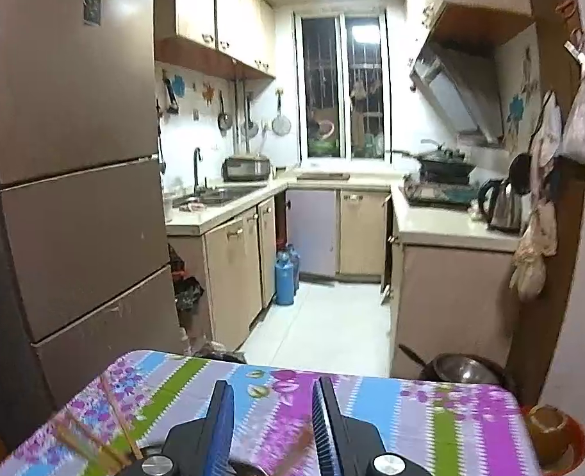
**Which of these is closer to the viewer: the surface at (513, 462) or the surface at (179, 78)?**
That's the surface at (513, 462).

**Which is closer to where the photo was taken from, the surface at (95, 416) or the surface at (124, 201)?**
Going with the surface at (95, 416).

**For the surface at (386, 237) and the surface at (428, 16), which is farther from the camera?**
My answer is the surface at (386, 237).

